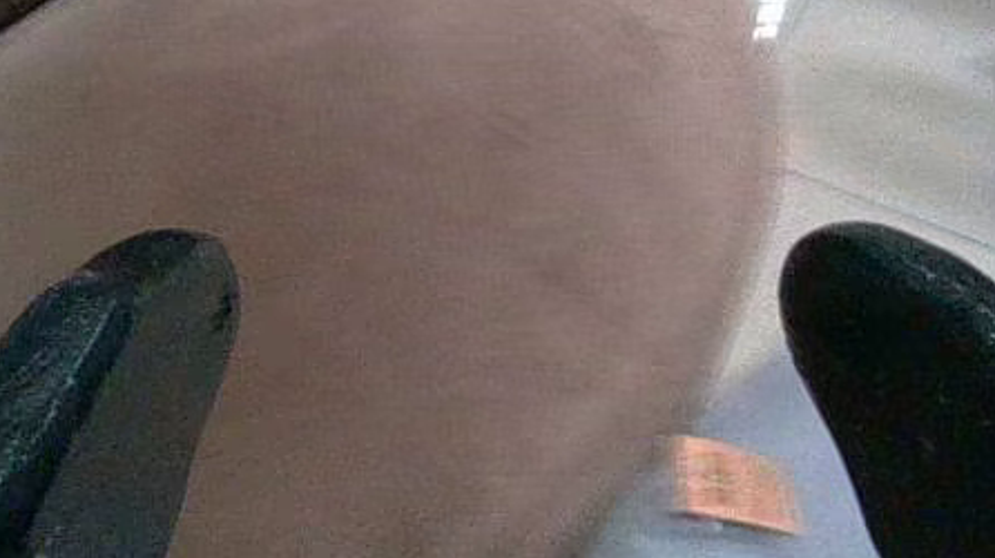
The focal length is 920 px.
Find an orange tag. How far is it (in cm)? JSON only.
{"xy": [728, 480], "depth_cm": 40.9}
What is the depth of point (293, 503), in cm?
40.1
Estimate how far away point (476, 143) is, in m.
0.517
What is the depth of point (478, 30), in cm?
58.1
